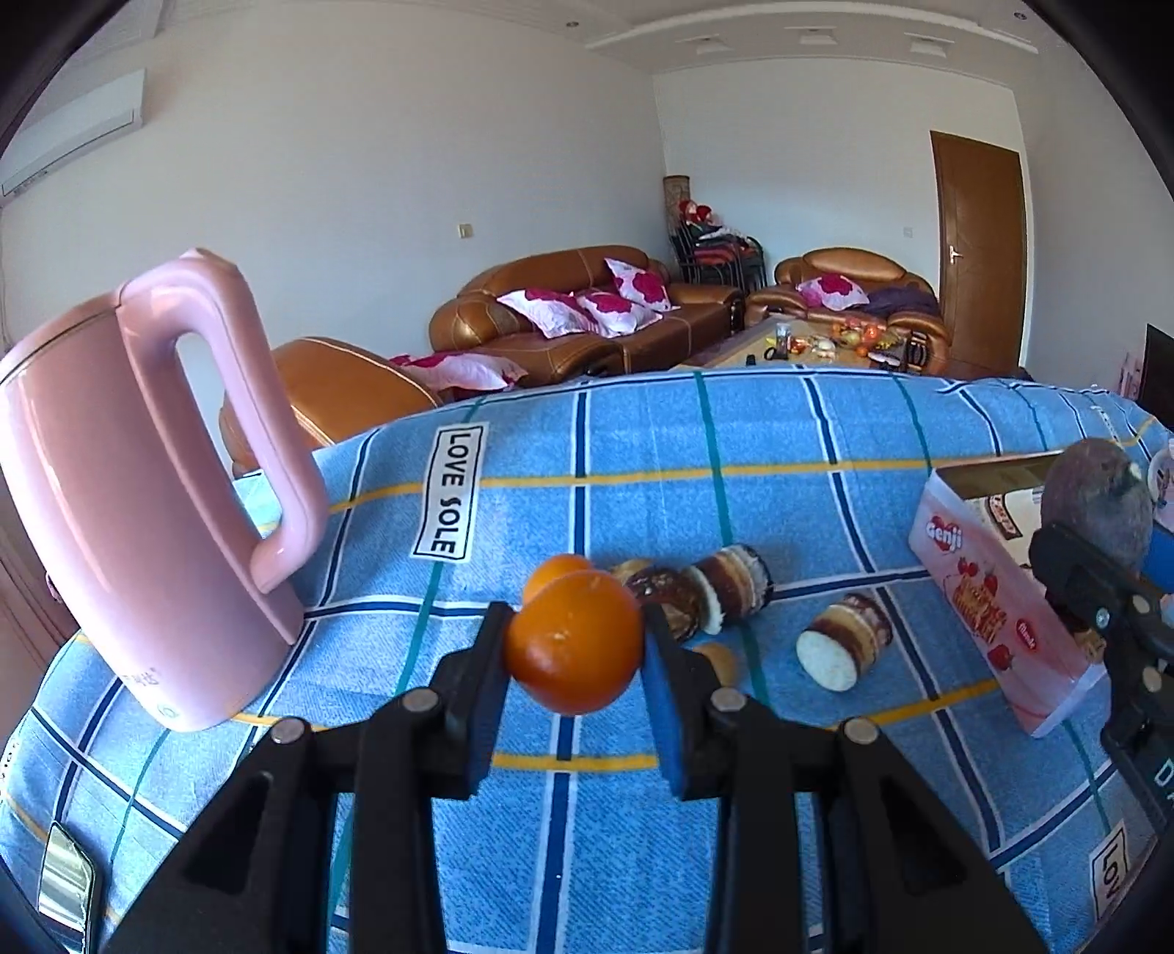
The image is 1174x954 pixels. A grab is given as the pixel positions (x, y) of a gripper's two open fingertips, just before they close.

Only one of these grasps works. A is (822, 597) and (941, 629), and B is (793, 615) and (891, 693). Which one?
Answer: B

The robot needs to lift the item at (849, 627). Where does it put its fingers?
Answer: [[772, 631], [907, 674]]

